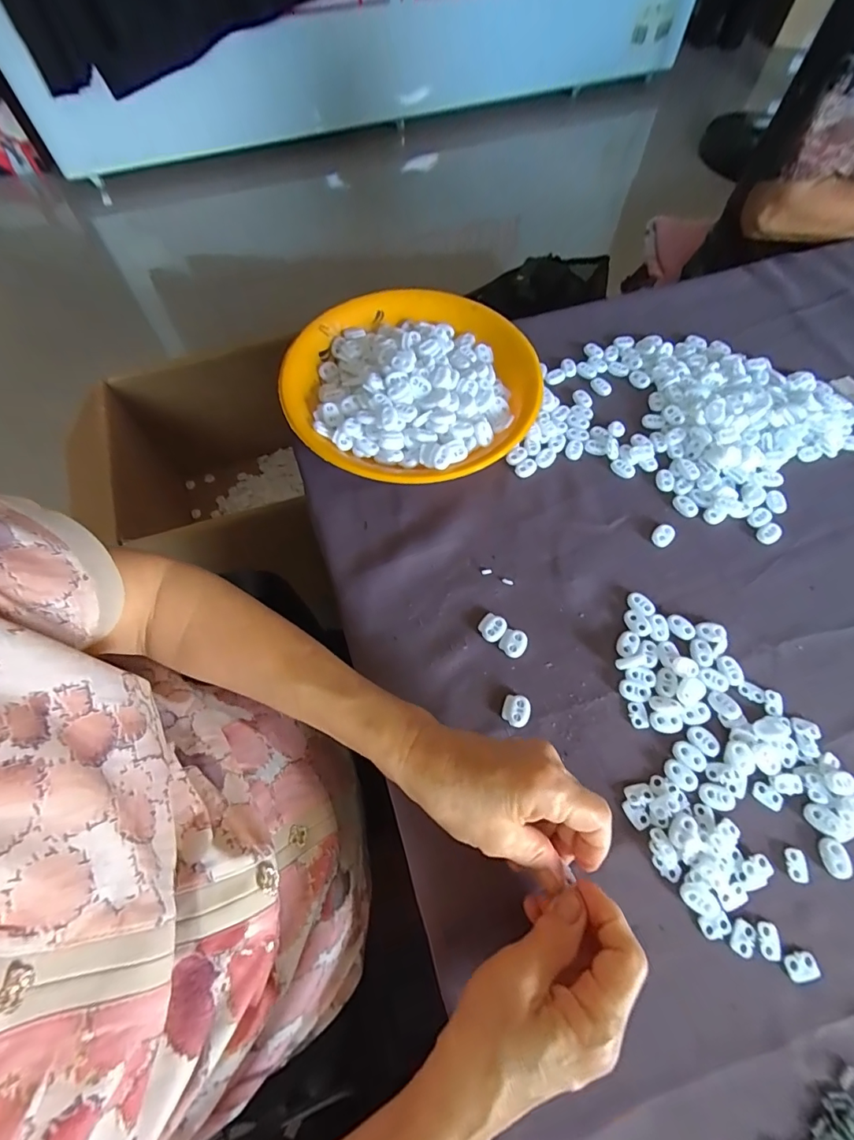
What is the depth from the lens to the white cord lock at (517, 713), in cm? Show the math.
Edge pixels: (516, 694), (516, 729)
Physical size across the view ≈ 2.6 cm
Apparent size = 729 − 694 = 35 px
Focal length ≈ 460 px
Distance = focal length × physical size ÷ apparent size = 460 × 2.6 ÷ 35 = 34.2 cm
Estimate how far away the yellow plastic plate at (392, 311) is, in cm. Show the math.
Edge pixels: (278, 386), (543, 386)
Physical size across the view ≈ 25.4 cm
Apparent size = 543 − 278 = 265 px
Distance = focal length × physical size ÷ apparent size = 460 × 25.4 ÷ 265 = 44.1 cm
